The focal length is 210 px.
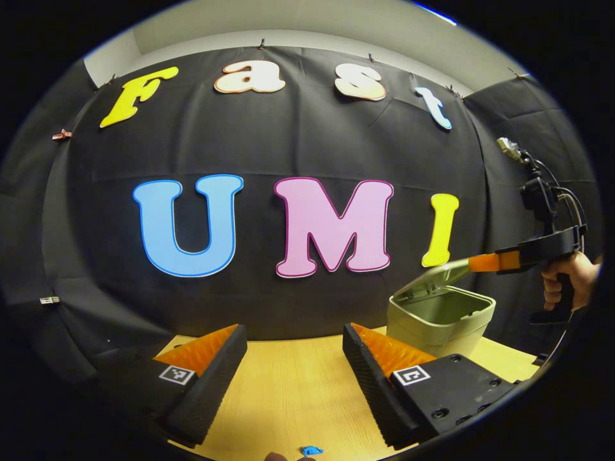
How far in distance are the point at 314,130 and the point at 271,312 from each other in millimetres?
650

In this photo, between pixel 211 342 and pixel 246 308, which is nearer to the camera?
pixel 211 342

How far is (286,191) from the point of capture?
53.4cm

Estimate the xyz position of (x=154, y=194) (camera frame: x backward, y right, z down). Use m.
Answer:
(-0.440, -0.415, -0.116)

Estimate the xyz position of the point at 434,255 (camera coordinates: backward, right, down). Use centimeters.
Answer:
(-67.4, 48.8, 10.5)

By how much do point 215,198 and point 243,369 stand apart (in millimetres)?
575

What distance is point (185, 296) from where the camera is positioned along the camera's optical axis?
1.684 feet

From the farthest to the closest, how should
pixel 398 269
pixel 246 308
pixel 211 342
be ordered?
pixel 398 269, pixel 246 308, pixel 211 342

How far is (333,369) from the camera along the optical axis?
0.473m

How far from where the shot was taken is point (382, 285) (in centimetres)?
64.1

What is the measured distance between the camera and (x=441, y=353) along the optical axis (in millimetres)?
254

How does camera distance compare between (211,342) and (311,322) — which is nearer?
(211,342)

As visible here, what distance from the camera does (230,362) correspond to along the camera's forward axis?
0.303 feet

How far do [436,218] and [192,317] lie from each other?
95.2 centimetres

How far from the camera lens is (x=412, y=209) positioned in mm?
638

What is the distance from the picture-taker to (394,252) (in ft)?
2.062

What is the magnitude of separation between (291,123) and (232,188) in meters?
0.280
